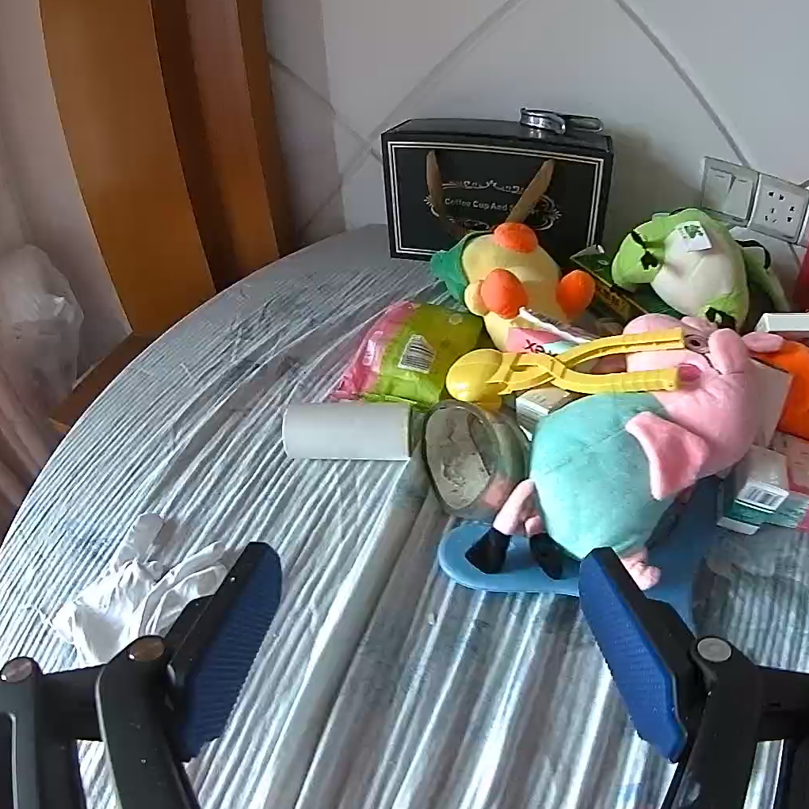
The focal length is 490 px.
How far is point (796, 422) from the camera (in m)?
0.314
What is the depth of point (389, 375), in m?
0.407
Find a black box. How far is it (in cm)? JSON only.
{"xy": [499, 192], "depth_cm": 52.3}
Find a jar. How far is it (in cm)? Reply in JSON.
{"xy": [475, 458], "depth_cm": 34.1}
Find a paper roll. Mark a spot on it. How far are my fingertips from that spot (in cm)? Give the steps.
Where the fingertips would meet: pixel (423, 550), depth ≈ 13.1 cm
Paper roll: pixel (349, 432), depth ≈ 36.4 cm
Ahead = object depth - fingertip depth = 36.4 - 13.1 = 23.3 cm
Right of the fingertips ≈ -5.7 cm
Down from the fingertips ≈ -2.8 cm
Distance = sqrt(ahead^2 + right^2 + down^2) = sqrt(23.3^2 + (-5.7)^2 + (-2.8)^2) = 24.1 cm
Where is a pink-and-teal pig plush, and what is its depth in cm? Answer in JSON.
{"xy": [626, 466], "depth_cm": 26.5}
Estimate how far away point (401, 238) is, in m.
0.612
